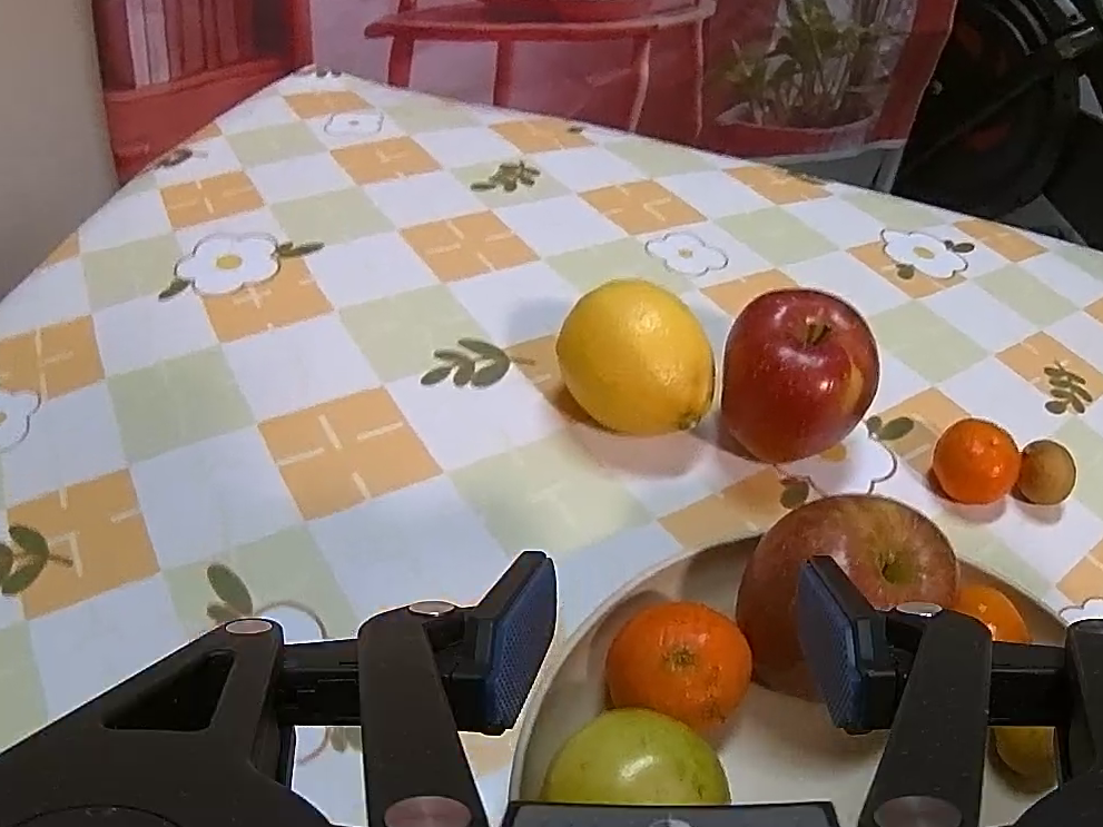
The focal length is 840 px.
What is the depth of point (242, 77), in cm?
70.3
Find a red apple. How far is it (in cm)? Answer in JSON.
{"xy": [803, 360], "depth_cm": 29.9}
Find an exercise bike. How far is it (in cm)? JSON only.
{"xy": [1001, 134], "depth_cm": 135.3}
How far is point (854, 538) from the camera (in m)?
0.222
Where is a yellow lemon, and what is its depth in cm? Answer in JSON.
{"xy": [636, 360], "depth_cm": 30.1}
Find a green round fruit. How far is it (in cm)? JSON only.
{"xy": [630, 756], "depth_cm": 17.9}
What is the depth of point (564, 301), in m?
0.392
